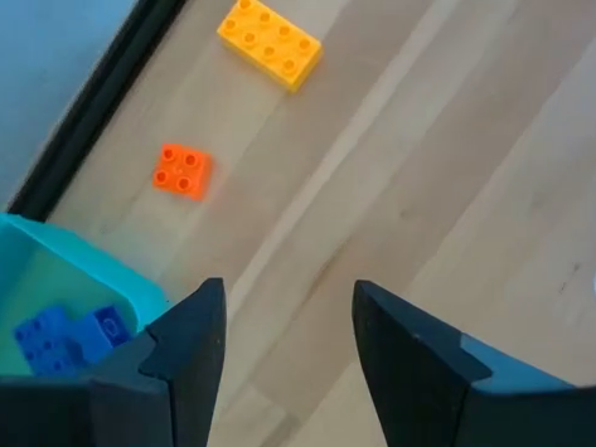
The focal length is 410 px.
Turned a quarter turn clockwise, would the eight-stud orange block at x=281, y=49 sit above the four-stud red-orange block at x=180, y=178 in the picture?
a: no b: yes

a

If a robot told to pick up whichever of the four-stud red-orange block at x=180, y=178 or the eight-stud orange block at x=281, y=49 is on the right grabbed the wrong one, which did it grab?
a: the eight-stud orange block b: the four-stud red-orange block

b

